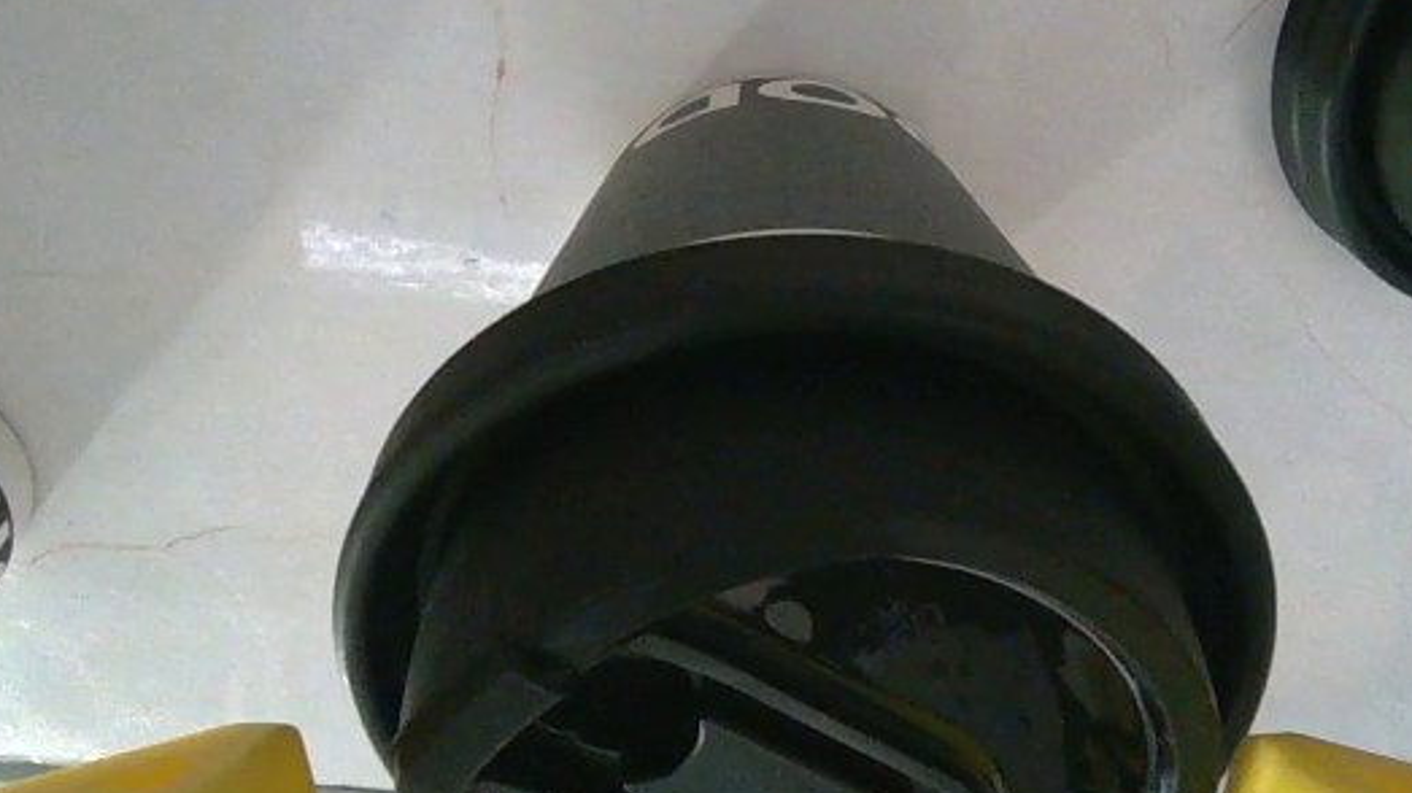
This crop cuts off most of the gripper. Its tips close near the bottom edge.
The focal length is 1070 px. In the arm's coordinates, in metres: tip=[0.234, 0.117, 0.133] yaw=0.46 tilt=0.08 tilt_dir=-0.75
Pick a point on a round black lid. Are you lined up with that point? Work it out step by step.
Round black lid: at (800, 697)
Going straight down, the gripper lands at: (768, 778)
Error right in the image ≈ 0.002 m
Error up in the image ≈ 0.016 m
Image right, in the arm's axes = (cos(yaw), sin(yaw)) = (cos(0.46), sin(0.46)) = (0.896, 0.444)
Image up, in the arm's axes = (-sin(yaw), cos(yaw)) = (-0.444, 0.896)
Move = error right * image right + error up * image up = 0.002 * (0.896, 0.444) + 0.016 * (-0.444, 0.896) = (-0.005, 0.015) m
Target = tip + move = (0.234, 0.117) + (-0.005, 0.015) = (0.229, 0.132) m
Distance to move = sqrt((-0.005)^2 + 0.015^2) = 0.016 m
Lined up (within 0.02 m)? 0.016 < 0.02, so yes
